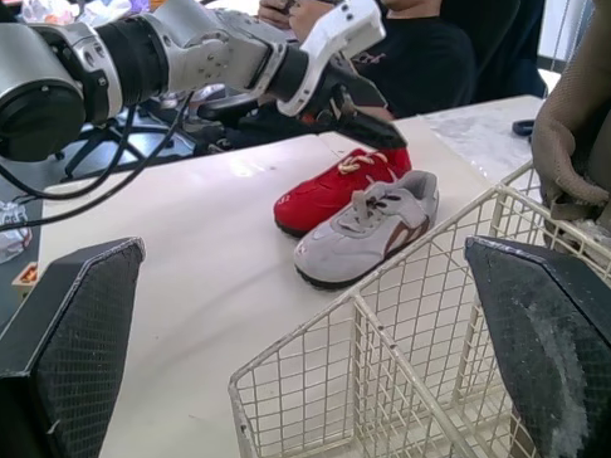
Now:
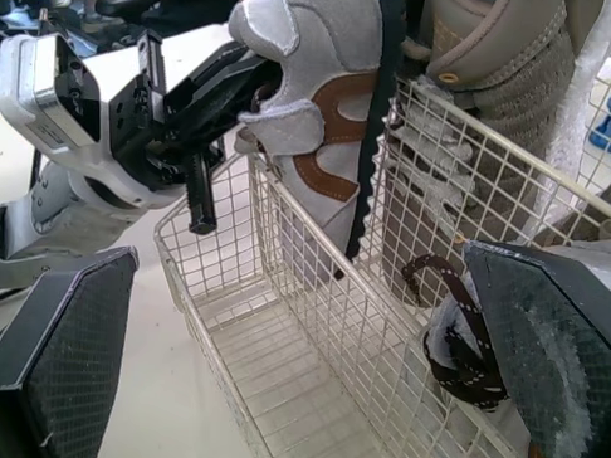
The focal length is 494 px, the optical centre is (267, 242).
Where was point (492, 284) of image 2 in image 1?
on the gripper
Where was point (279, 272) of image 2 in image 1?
[372, 435]
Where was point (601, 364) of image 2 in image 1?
on the gripper
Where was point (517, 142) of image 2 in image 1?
out of view
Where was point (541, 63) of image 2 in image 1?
out of view
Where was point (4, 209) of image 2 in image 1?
hidden
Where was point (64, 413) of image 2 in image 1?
on the gripper
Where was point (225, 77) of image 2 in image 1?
moved
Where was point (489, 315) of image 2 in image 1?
on the gripper
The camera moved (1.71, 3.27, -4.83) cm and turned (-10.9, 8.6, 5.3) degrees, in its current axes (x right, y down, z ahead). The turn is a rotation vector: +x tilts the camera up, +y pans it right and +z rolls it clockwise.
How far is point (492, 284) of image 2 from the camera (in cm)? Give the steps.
Same point in image 1: it moves with the camera, so can't triangulate
Estimated depth ≈ 9.5 cm
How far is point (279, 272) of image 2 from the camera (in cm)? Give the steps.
Same point in image 1: (372, 435)
Lens distortion: small
Without the rotation = (372, 435) rotated by (10.9, -8.6, -5.3) degrees = (305, 324)
Parallax in y = 324 - 272 = 52 px
Pixels from centre = 324 - 242 = 82 px
Depth = (focal length × move down - pixels from centre × move ahead) / parallax = (494 × 3.27 - 82 × (-4.83)) / 52 = (1615.38 - (-396.06)) / 52 = 2011.44 / 52 = 38.7 cm
